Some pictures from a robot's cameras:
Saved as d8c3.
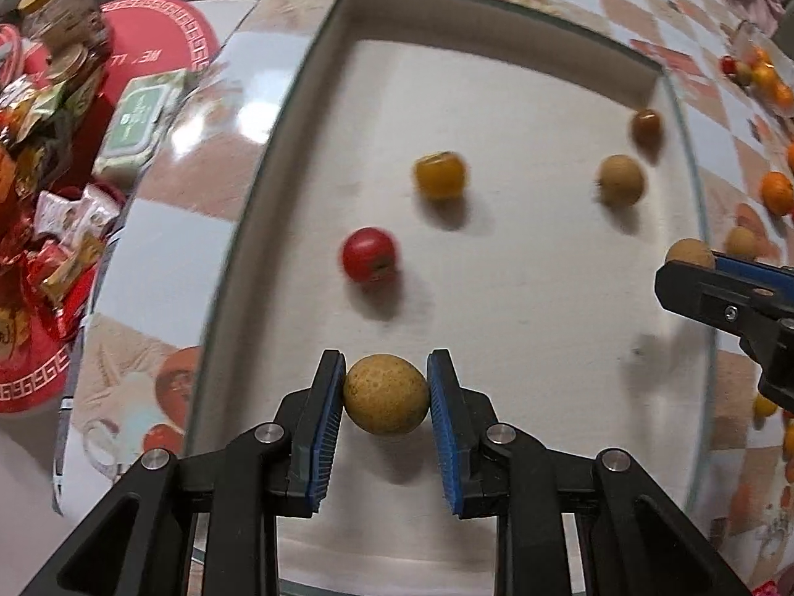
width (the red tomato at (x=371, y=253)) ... 2.1 centimetres
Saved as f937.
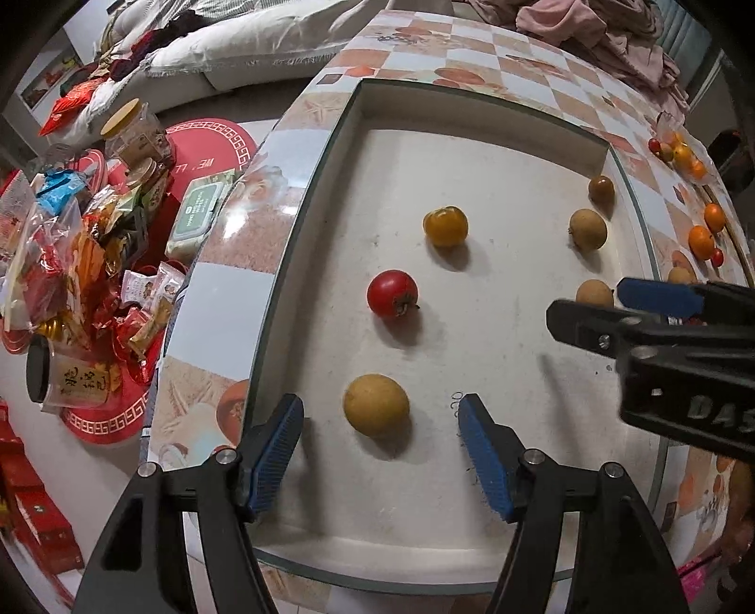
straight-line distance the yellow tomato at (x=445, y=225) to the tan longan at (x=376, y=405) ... 8.9 centimetres
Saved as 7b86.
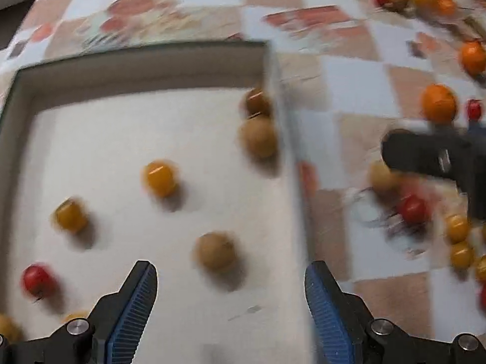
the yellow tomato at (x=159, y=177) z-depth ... 18.0 centimetres
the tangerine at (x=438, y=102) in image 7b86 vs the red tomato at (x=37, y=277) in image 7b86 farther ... the tangerine
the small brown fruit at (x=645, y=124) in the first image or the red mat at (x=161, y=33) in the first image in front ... the small brown fruit
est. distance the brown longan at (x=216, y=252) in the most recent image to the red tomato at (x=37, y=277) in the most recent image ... 11.1 centimetres
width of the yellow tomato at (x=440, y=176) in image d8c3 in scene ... 2.1 centimetres
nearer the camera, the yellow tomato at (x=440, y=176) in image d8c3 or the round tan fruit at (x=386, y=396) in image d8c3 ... the round tan fruit
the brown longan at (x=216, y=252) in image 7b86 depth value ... 16.2 centimetres
